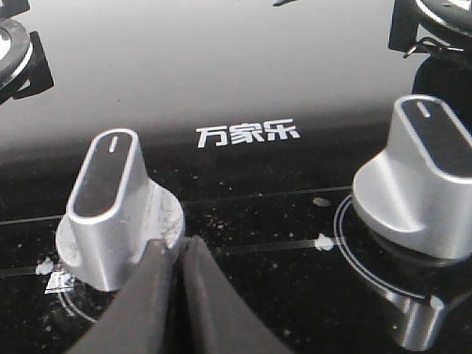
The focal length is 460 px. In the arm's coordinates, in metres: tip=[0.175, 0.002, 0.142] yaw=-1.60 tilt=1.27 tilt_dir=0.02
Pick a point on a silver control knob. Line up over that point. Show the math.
Silver control knob: at (115, 206)
Spot straight below the gripper: (188, 348)
Offset right in the image ≈ -0.017 m
Offset up in the image ≈ 0.020 m
Image right, in the arm's axes = (cos(yaw), sin(yaw)) = (cos(-1.60), sin(-1.60)) = (-0.029, -1.000)
Image up, in the arm's axes = (-sin(yaw), cos(yaw)) = (1.000, -0.029)
Move = offset right × image right + offset up × image up = -0.017 × (-0.029, -1.000) + 0.020 × (1.000, -0.029) = (0.020, 0.016) m
Target = tip + move = (0.175, 0.002) + (0.020, 0.016) = (0.195, 0.018) m
Distance to move = √(0.020² + 0.016²) = 0.026 m
Lined up before moving (within 0.02 m)? 0.026 ≥ 0.02, so no
